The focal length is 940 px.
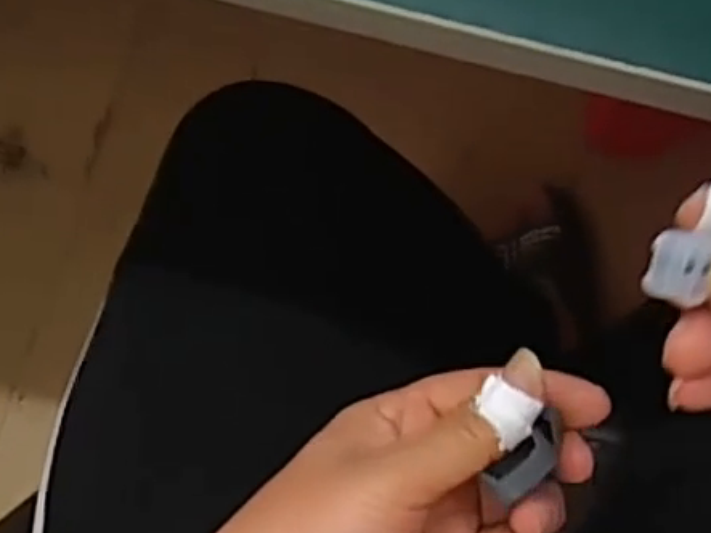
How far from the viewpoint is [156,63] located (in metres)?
1.01

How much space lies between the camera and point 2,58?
103.3 centimetres

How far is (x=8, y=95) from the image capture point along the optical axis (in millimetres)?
1035

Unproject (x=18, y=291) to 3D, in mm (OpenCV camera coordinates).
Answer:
(-351, 26, 1013)

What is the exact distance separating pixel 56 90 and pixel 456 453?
862mm

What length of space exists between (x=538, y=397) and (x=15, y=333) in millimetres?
830

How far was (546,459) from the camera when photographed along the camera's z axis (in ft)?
0.93

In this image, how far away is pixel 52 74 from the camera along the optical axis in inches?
40.41

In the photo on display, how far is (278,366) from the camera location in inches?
25.51

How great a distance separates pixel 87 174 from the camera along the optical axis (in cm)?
102.2

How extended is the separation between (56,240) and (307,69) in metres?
0.33

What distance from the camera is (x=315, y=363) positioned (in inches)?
26.12

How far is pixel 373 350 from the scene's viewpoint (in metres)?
0.69

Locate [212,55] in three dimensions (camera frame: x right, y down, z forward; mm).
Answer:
(-151, -227, 1022)

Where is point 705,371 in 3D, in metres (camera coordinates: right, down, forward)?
(0.087, 0.026, 0.228)
